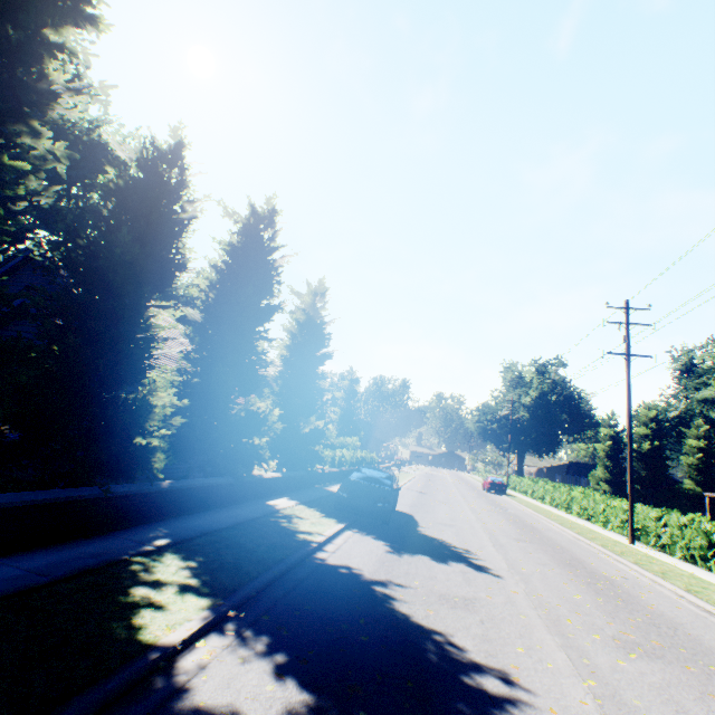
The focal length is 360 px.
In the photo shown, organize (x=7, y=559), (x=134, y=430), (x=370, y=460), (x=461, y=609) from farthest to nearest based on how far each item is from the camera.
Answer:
(x=370, y=460) → (x=134, y=430) → (x=461, y=609) → (x=7, y=559)

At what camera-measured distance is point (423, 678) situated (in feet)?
12.9

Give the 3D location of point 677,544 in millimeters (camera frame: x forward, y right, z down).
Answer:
(14195, 12709, 7430)

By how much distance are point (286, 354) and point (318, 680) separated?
46.8ft

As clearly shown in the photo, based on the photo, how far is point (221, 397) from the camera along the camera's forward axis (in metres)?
11.5

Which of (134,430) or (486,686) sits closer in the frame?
(486,686)

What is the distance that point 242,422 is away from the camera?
1134 cm

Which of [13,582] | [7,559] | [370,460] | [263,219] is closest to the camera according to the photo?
[13,582]

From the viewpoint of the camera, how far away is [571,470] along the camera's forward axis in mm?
61000

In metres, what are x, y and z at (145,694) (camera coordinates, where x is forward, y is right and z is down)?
(3.09, -1.83, 2.91)

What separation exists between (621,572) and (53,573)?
45.3 feet

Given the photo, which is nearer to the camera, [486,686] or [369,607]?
[486,686]

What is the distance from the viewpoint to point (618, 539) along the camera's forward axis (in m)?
17.2

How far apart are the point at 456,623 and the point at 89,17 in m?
11.6

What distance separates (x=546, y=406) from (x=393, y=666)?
2602 inches

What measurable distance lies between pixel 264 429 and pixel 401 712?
9.56m

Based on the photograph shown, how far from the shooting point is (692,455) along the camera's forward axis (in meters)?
44.6

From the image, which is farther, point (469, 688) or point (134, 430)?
point (134, 430)

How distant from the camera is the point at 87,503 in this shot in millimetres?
6281

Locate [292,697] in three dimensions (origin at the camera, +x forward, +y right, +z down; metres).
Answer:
(3.32, -0.61, 3.16)

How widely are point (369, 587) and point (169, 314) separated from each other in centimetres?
774

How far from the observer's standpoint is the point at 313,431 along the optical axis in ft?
58.7

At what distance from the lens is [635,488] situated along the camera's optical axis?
1767 inches
